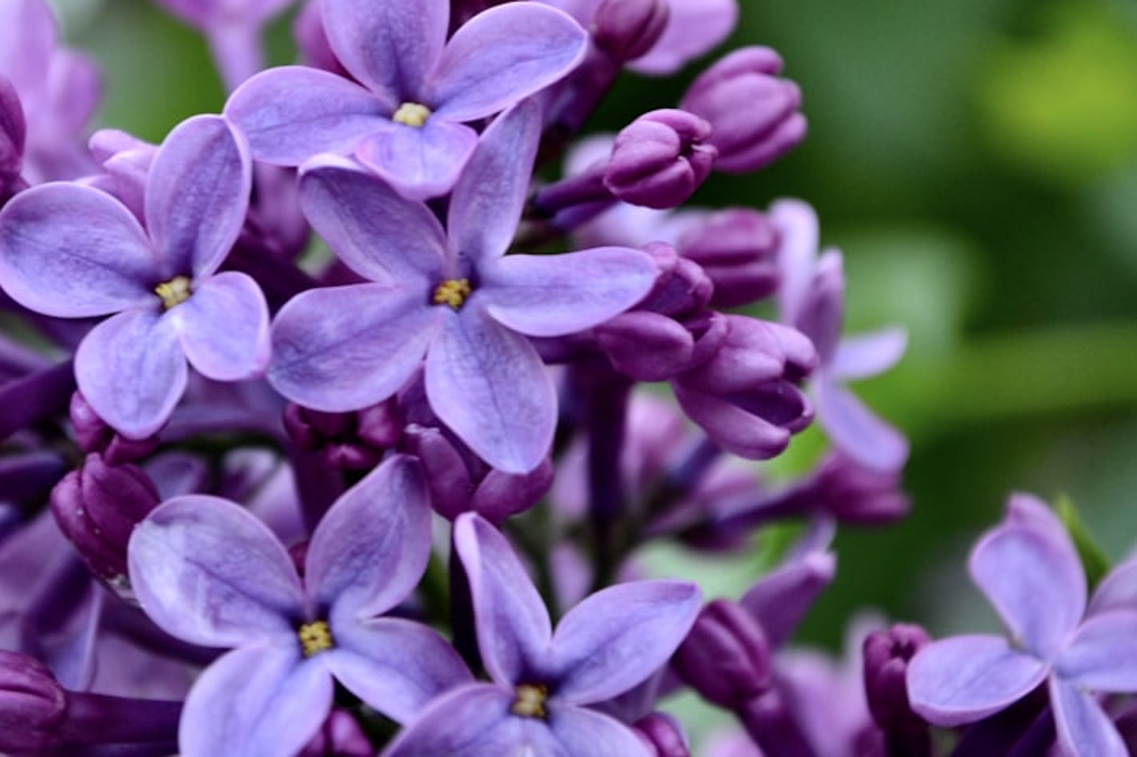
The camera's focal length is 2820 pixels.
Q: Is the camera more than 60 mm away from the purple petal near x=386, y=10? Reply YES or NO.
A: YES
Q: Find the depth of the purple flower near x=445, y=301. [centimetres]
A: 13.5
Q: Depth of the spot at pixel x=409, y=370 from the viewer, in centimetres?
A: 13.4
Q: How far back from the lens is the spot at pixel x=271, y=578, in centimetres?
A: 13.3
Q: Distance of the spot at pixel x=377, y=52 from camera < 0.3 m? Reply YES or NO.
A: YES
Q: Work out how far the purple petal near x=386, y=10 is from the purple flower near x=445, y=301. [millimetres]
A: 15
